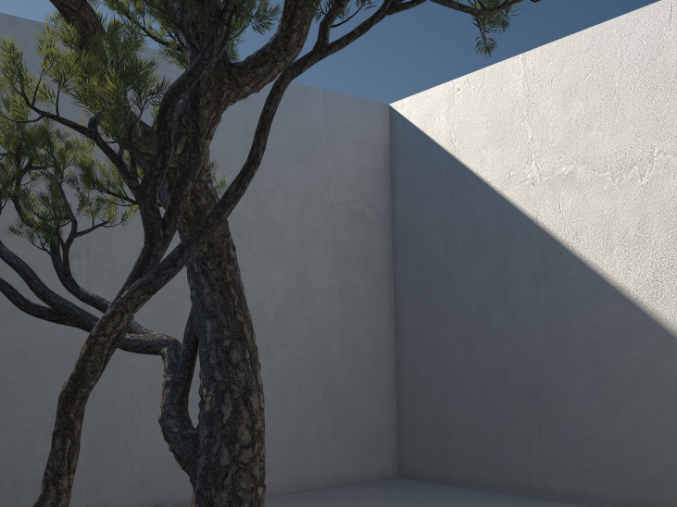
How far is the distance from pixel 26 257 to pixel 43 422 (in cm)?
89

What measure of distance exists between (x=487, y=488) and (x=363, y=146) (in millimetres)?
2555

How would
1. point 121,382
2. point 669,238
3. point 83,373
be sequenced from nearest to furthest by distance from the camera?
point 83,373 → point 669,238 → point 121,382

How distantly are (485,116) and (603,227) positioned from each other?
1200mm

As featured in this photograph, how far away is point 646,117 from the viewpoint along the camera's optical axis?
14.8 feet

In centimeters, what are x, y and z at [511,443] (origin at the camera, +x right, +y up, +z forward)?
(109, -120, 507)

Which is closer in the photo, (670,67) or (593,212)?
(670,67)

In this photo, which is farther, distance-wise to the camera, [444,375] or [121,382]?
[444,375]

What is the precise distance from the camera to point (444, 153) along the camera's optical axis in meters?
5.72

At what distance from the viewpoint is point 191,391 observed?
16.1ft

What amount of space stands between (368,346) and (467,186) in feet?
4.32

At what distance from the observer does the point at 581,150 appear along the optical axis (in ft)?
15.9

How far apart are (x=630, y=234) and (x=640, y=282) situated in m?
0.28

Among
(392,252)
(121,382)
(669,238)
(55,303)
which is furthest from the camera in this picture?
(392,252)

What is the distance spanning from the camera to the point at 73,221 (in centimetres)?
217

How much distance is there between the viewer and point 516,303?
513 cm

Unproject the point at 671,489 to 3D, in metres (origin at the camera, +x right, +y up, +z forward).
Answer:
(1.76, -1.24, 4.22)

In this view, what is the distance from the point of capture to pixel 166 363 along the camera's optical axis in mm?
1842

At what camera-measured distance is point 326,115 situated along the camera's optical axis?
5.82 meters

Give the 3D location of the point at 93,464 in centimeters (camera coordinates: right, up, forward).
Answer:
(-137, -118, 448)

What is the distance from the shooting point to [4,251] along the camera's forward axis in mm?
2015

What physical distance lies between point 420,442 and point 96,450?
229 cm
